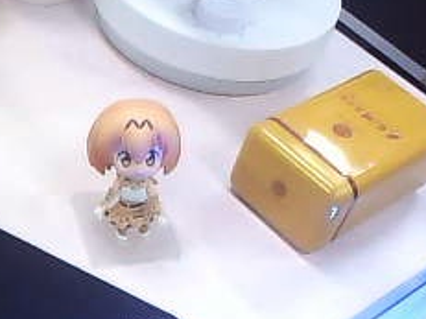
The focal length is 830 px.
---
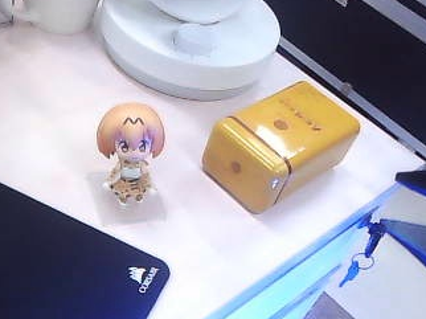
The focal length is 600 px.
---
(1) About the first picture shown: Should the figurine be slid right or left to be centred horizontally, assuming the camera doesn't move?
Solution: right
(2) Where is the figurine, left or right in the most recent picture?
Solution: left
